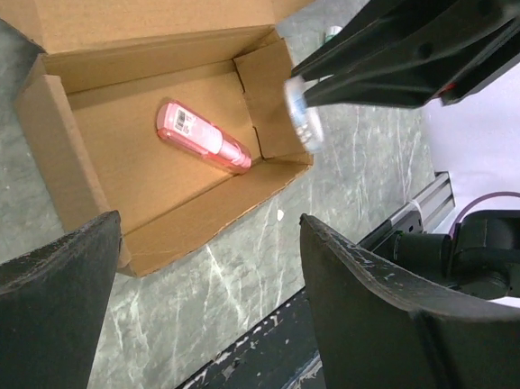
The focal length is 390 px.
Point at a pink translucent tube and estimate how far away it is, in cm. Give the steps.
Position in the image: (187, 131)
Endpoints: (195, 153), (214, 124)
Apparent span = √((214 - 195)² + (153 - 124)²) = 35 px
True span ≈ 2.5 cm
Depth = focal length × true span / apparent span = 390 × 2.5 / 35 = 27.9 cm
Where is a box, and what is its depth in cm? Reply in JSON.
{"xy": [150, 26], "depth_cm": 20.0}
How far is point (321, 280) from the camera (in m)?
0.114
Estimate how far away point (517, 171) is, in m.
0.623
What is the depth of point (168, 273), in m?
0.255
